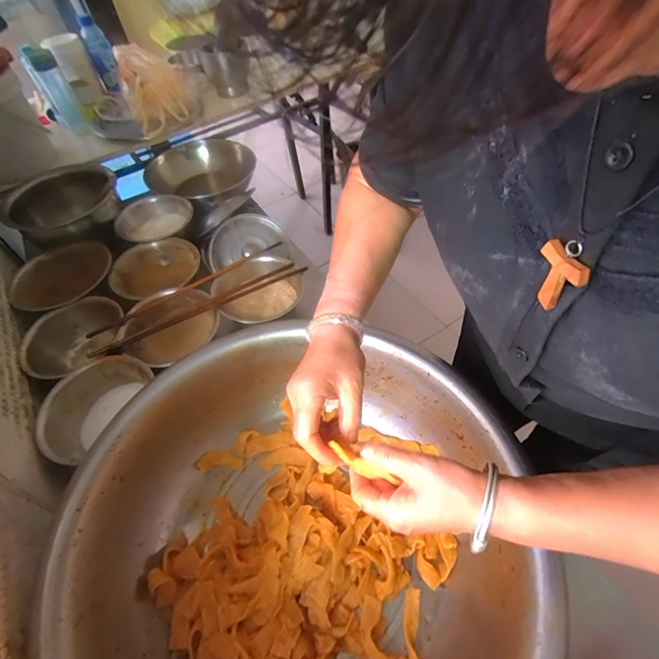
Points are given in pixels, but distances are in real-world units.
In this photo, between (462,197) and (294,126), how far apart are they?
192.7cm

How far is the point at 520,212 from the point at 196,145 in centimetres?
114.4

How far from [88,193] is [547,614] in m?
1.201

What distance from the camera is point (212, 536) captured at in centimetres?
55.8

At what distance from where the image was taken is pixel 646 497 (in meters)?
0.262

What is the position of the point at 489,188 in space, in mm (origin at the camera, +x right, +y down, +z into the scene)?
(104, -92, 245)

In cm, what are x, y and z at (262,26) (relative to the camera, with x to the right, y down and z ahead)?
(-21.6, -97.9, 121.3)

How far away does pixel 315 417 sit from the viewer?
32.9cm

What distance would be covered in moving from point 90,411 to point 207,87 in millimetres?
1097

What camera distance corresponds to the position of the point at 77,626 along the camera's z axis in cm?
38.9

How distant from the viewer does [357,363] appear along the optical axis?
1.169 ft

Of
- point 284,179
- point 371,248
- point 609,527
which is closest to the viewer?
point 609,527

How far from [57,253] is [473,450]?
3.080 feet

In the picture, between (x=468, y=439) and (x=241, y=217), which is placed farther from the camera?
(x=241, y=217)

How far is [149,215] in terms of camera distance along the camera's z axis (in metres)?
0.962

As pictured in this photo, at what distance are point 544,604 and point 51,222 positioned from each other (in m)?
1.162

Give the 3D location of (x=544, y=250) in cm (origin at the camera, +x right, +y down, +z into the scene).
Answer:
(12.2, -4.5, 21.3)

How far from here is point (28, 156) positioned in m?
1.046

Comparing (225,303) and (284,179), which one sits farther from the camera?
(284,179)

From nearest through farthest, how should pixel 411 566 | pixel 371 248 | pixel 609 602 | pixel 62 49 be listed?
pixel 371 248 → pixel 411 566 → pixel 609 602 → pixel 62 49

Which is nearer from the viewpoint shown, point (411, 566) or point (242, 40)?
point (411, 566)

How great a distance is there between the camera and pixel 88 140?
1.073 meters

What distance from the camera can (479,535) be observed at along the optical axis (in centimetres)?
28.4
